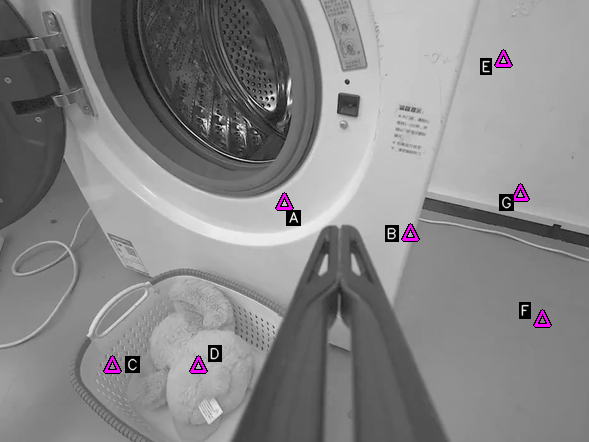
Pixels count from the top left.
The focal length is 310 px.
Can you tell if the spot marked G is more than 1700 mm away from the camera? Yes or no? no
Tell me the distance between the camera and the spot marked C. around 510 mm
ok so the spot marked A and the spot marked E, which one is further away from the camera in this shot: the spot marked E
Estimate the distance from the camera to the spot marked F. around 622 mm
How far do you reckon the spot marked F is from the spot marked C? around 840 mm
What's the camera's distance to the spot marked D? around 478 mm
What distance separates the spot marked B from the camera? around 349 mm
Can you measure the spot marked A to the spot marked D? around 275 mm
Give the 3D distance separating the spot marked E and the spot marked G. around 354 mm
